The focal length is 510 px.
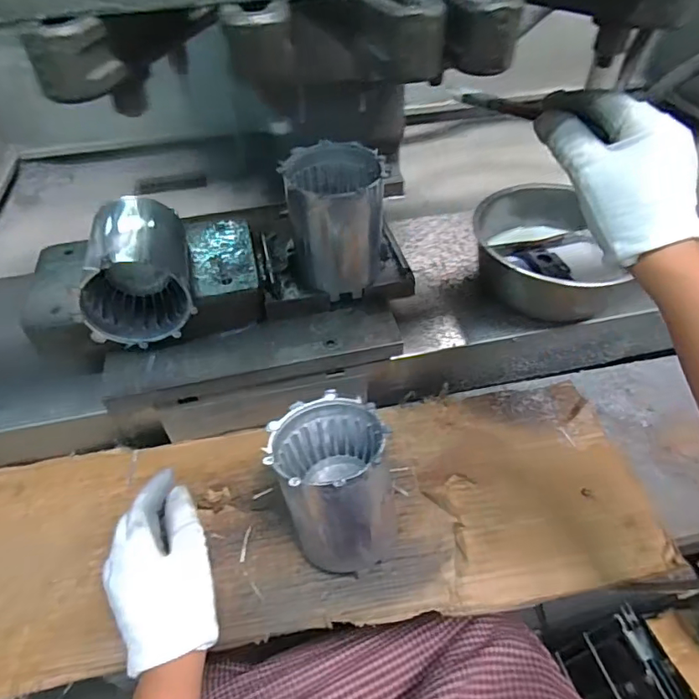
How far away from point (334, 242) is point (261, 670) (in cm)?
49.0

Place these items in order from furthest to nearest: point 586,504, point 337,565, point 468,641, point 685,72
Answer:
point 685,72 → point 468,641 → point 586,504 → point 337,565

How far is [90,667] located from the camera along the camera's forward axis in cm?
39.7

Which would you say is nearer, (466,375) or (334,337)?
(334,337)

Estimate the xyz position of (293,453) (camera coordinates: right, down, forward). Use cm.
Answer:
(-4.7, 8.8, 43.0)

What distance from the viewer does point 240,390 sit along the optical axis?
0.497m

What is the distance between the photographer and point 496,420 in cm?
54.0

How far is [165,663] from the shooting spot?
1.172 feet

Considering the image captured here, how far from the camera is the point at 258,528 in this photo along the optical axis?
1.530ft

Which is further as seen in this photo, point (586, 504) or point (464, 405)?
point (464, 405)

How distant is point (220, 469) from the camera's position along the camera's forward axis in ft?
1.690

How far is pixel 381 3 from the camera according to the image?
218mm

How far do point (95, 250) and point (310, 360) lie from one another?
210 mm

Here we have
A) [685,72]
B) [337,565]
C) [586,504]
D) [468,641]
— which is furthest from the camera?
[685,72]

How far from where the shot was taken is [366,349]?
0.490 m

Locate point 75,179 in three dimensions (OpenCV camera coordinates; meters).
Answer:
(-0.559, -0.347, 1.035)

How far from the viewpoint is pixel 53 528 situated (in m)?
0.466

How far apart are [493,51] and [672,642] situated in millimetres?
724

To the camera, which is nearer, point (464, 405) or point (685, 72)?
point (464, 405)

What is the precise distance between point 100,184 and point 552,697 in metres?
1.112

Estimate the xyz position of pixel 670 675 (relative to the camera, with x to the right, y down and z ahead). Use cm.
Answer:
(39.8, 40.5, 62.8)

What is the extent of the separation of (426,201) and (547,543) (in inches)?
28.72

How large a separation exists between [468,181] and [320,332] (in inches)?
26.46
